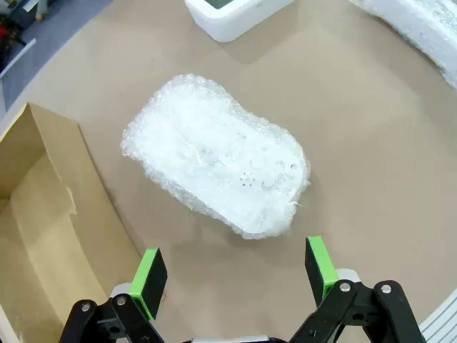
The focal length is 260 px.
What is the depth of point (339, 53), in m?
0.247
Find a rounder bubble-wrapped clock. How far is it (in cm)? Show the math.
Position in the image: (218, 153)
Edge pixels: (187, 206), (251, 113)
Size in pixels = √((251 − 187)² + (206 − 113)²) = 113 px
Physical size ≈ 8.9 cm
Depth = focal length × physical size ÷ size in pixels = 260 × 8.9 ÷ 113 = 20.5 cm
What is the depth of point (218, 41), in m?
0.266
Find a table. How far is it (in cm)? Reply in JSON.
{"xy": [371, 143], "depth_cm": 23.3}
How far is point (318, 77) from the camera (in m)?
0.248
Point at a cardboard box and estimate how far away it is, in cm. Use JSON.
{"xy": [43, 215], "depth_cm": 28.4}
